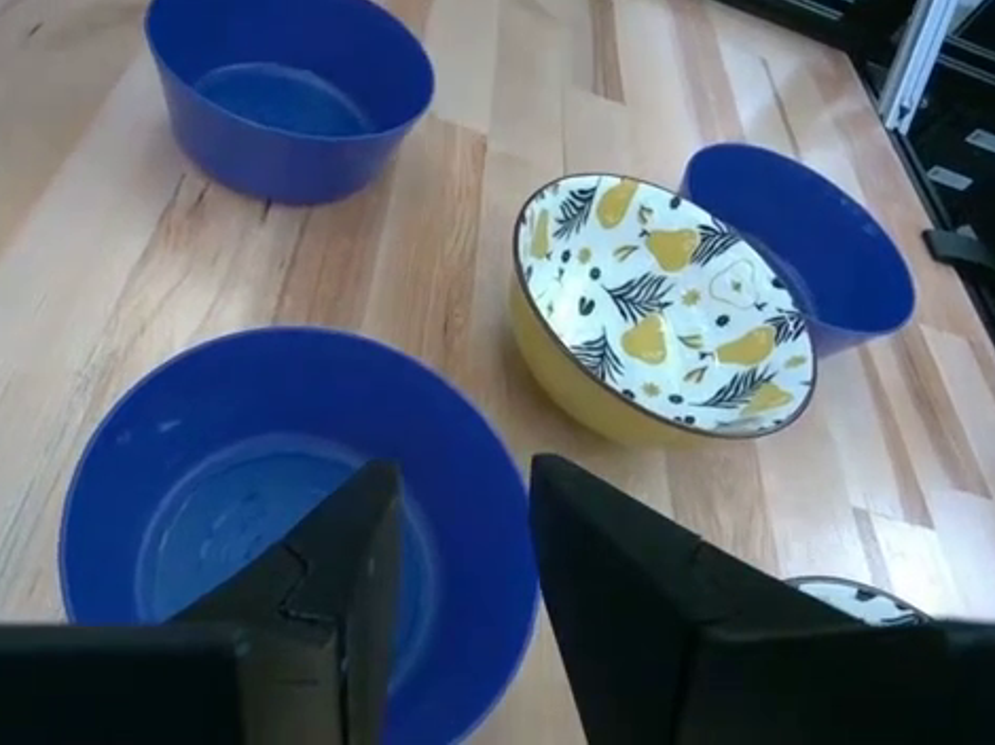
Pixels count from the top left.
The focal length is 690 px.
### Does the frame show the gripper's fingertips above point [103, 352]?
No.

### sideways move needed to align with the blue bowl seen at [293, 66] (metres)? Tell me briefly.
Approximately 0.070 m left.

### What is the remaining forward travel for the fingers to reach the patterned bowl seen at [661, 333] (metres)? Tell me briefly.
Roughly 0.192 m.

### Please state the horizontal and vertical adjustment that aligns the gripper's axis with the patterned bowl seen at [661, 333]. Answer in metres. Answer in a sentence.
It's 0.100 m right and 0.031 m down.

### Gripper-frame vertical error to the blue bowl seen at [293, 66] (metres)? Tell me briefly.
Just 0.082 m up.

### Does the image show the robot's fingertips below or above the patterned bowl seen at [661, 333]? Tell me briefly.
In the image, the robot's fingertips are below the patterned bowl seen at [661, 333].

